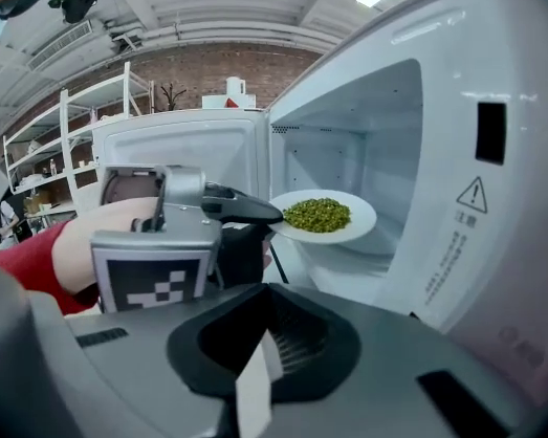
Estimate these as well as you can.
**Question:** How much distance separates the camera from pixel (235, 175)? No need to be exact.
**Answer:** That's 12 inches.

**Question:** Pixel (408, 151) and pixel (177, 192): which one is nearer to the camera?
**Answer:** Pixel (177, 192) is closer.

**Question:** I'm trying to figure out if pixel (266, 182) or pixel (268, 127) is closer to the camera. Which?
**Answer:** Pixel (268, 127), I think.

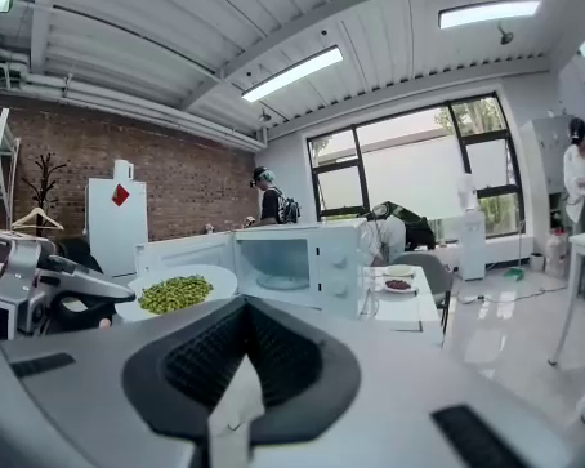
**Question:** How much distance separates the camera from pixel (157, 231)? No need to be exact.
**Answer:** That's 77 inches.

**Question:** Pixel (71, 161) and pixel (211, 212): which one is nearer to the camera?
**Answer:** Pixel (71, 161) is closer.

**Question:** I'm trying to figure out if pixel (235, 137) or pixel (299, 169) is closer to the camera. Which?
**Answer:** Pixel (235, 137), I think.

